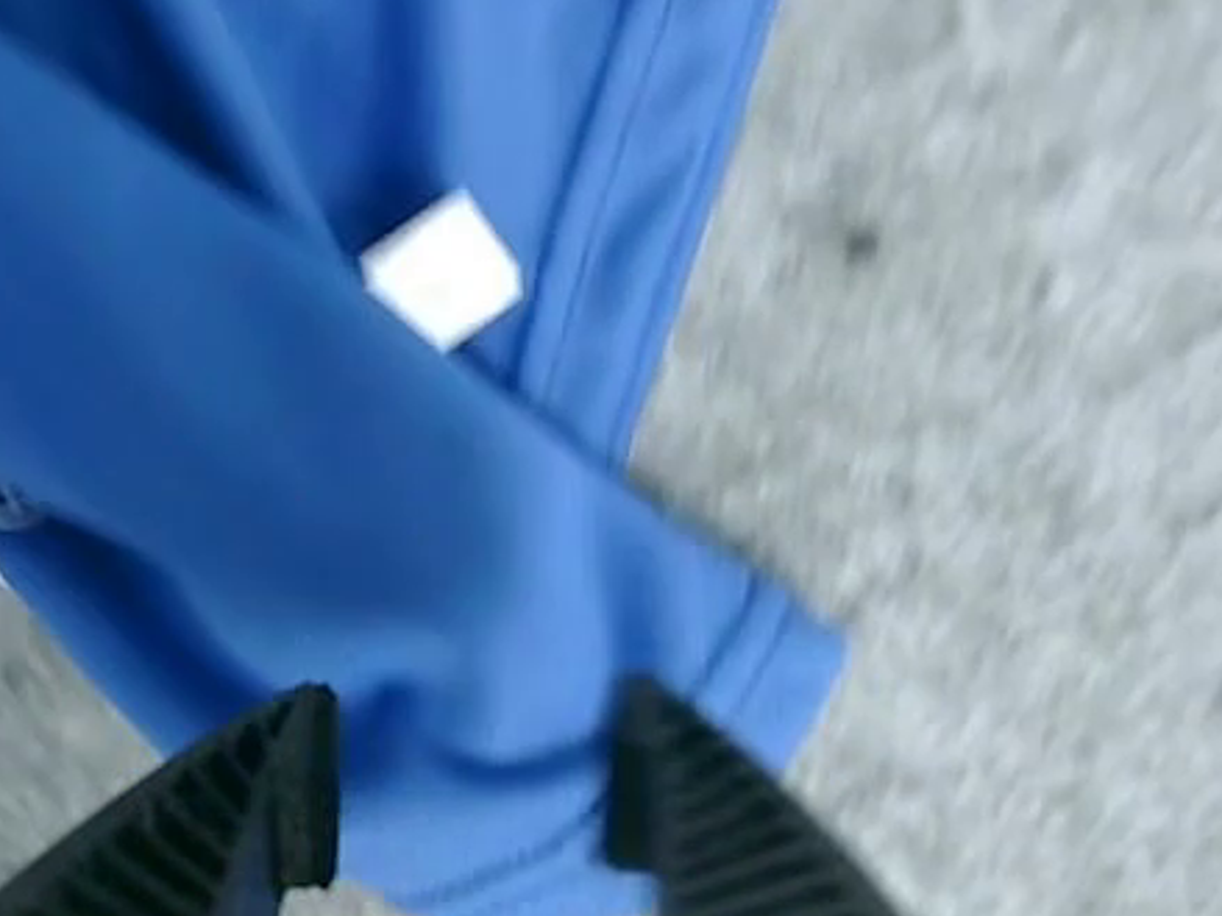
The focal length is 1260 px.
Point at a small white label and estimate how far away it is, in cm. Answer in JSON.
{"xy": [441, 271], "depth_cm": 18.4}
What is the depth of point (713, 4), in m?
0.184
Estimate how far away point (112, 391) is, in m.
0.185
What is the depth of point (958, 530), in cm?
19.0
